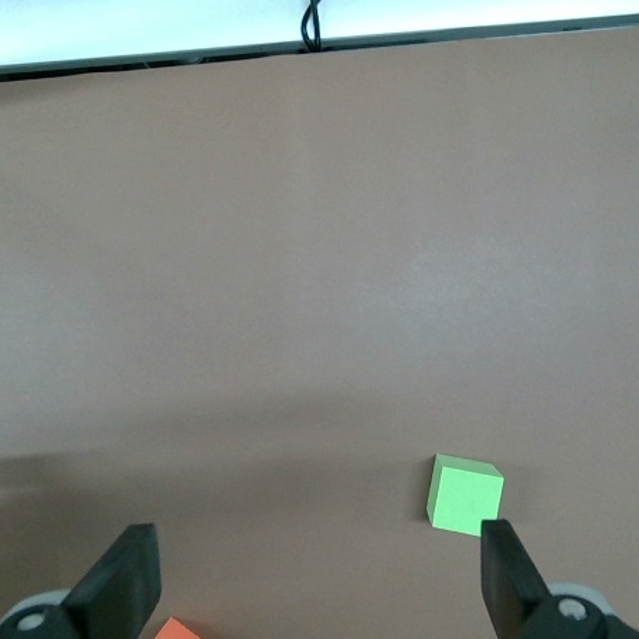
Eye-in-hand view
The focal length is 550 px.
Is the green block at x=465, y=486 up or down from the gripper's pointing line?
Down.

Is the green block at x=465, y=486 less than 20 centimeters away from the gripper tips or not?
Nope.

